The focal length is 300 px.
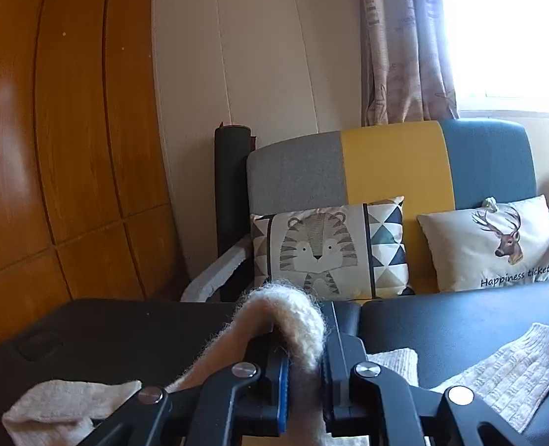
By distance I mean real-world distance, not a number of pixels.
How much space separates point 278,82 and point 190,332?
1111mm

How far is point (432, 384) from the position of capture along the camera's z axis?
28.8 cm

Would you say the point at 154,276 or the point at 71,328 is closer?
the point at 71,328

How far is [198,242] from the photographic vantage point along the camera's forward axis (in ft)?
4.967

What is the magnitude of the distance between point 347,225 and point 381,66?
667 mm

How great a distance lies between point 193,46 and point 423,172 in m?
1.217

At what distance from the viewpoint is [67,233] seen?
873mm

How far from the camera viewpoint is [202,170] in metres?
1.425

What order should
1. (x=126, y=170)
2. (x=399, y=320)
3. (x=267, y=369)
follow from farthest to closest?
(x=126, y=170)
(x=399, y=320)
(x=267, y=369)

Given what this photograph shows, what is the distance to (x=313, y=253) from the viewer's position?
92.6 cm

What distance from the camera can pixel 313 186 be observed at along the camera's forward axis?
3.436 ft

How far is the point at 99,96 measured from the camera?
101.3 centimetres

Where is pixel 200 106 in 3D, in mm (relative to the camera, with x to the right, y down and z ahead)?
(-366, -559, 1357)

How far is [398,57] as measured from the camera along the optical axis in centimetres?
99.6

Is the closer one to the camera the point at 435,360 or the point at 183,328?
the point at 435,360

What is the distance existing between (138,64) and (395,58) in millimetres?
1170

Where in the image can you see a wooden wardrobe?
(38,105)

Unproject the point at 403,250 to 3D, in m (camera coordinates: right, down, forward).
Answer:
(0.402, 0.087, 0.886)

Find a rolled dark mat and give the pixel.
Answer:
(231,190)
